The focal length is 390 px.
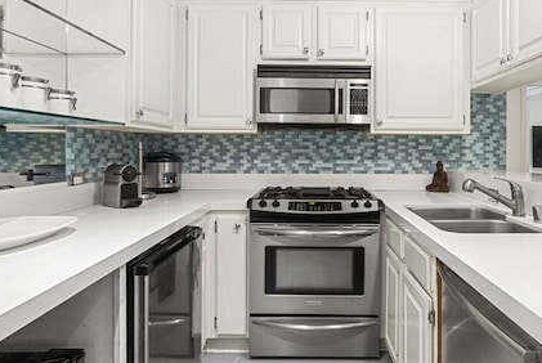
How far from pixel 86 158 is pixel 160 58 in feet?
2.33

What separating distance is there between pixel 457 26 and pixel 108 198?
93.5 inches

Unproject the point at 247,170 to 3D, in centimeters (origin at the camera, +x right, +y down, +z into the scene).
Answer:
(-17, -9, 298)

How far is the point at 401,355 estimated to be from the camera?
1.97 metres

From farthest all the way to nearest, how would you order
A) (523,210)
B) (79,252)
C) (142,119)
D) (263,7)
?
(263,7) > (142,119) > (523,210) > (79,252)

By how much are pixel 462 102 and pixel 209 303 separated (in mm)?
2063

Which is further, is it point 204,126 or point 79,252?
point 204,126

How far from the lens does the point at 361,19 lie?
8.24 feet

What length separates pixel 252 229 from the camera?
2.36 metres

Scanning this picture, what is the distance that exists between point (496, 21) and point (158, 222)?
2087 millimetres

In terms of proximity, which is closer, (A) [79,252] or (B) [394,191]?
(A) [79,252]

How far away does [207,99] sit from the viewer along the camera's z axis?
2649 millimetres

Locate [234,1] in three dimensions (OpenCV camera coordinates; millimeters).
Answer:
(-238, -1203, 2579)

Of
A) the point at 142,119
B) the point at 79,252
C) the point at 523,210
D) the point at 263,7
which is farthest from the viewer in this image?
the point at 263,7

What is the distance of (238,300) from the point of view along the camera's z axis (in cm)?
246

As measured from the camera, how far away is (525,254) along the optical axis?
3.81 ft

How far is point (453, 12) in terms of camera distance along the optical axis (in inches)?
96.9

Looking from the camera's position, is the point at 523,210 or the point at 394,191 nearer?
the point at 523,210

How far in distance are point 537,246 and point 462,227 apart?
0.68 meters

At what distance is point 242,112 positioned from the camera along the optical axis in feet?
8.65

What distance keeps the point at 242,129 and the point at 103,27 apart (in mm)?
1012

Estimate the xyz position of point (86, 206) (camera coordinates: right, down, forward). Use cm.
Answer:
(-95, 12, 216)

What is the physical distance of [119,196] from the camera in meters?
2.09
